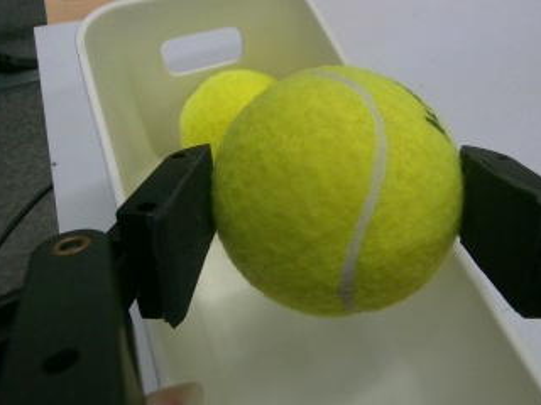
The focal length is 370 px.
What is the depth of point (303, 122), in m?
0.069
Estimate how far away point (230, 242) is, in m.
0.082
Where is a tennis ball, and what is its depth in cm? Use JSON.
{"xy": [337, 179], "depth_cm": 6.6}
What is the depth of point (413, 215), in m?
0.070
